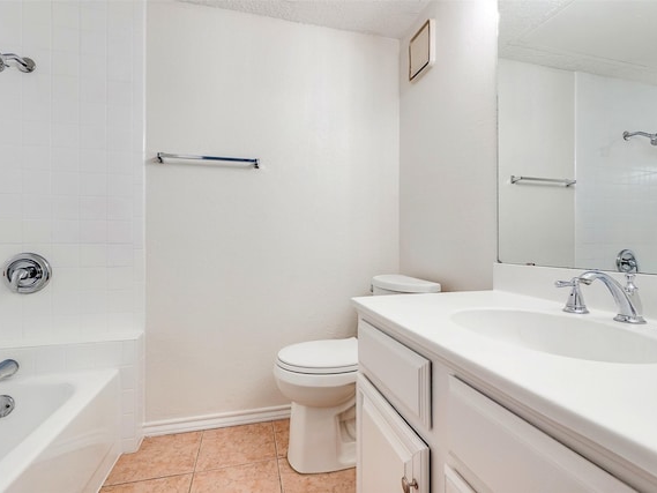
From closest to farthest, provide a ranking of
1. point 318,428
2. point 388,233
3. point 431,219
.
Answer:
point 318,428, point 431,219, point 388,233

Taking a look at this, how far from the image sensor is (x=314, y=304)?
1.81 meters

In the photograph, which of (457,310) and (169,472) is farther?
(169,472)

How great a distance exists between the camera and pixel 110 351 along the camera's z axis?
147 cm

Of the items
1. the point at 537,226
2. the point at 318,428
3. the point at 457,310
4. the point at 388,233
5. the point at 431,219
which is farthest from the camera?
the point at 388,233

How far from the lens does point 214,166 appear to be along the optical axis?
167cm

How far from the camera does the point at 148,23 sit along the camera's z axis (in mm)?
1596

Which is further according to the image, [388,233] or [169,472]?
[388,233]

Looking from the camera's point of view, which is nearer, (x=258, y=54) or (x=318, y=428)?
(x=318, y=428)

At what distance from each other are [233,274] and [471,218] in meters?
1.18

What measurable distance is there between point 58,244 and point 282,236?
3.34ft

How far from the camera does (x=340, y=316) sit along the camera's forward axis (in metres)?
1.84

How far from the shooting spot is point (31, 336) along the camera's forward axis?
1.48 metres

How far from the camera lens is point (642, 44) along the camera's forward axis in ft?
2.39

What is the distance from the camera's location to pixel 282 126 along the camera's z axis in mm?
1759

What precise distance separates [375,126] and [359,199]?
444 mm

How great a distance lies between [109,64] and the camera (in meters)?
1.55

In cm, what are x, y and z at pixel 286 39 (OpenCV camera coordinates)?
(-22, -113, 176)

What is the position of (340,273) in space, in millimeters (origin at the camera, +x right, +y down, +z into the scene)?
(70, 152, 1840)

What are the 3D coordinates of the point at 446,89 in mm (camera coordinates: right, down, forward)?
(533, -706, 1437)

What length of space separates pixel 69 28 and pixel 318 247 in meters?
1.54

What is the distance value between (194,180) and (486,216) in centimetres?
137

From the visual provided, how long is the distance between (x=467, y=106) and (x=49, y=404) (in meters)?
2.09
